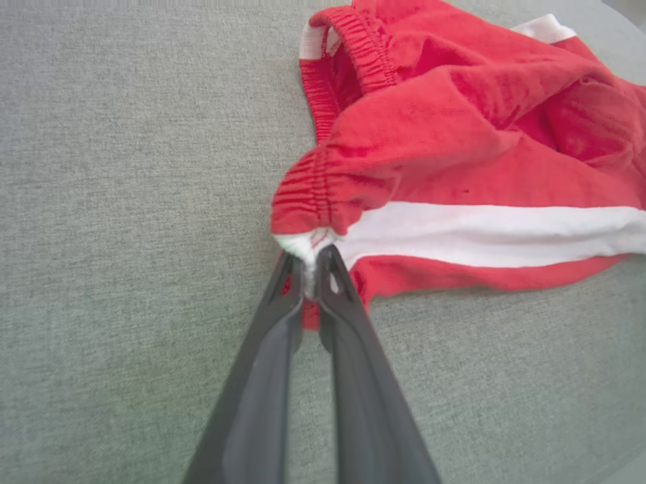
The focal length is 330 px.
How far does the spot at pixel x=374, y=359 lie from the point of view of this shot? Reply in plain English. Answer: 67 millimetres from the camera.
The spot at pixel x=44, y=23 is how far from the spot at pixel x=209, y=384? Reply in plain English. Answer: I get 196 millimetres.
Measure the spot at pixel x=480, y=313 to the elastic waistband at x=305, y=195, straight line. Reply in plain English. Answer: Estimated: 119 millimetres.
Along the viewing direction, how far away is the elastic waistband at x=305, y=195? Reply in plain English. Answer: Its depth is about 95 millimetres.
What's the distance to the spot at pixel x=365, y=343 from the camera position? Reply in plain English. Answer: About 70 millimetres.
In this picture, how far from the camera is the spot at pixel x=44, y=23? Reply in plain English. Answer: About 148 millimetres from the camera.
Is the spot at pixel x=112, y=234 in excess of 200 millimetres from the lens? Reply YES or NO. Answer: NO.
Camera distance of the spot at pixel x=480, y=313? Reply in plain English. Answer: Around 167 millimetres.
